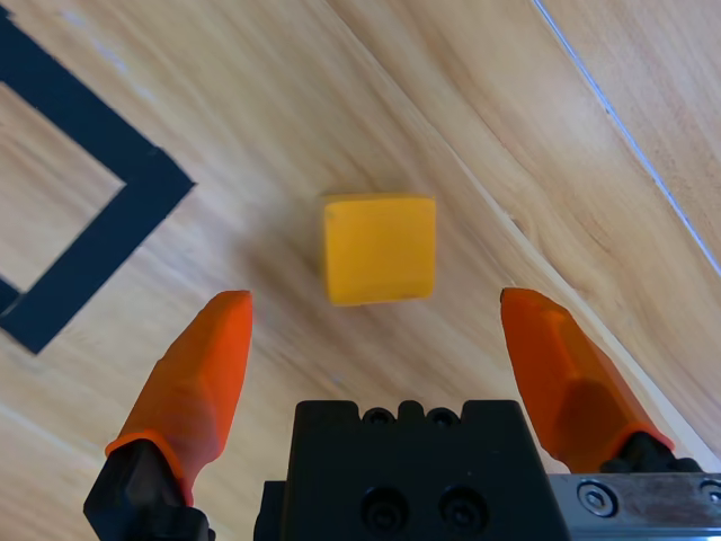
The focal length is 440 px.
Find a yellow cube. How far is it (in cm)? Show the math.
Location: (379, 233)
Edges: (325, 250), (434, 247)
Span in the image = sqrt((434 - 325)^2 + (250 - 247)^2) = 109 px
Actual span: about 4.4 cm
Distance from the camera = focal length * actual span / span in the image = 440 * 4.4 / 109 = 17.8 cm
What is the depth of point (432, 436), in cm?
7.5
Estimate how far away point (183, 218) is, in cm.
18.3
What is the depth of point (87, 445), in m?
0.202
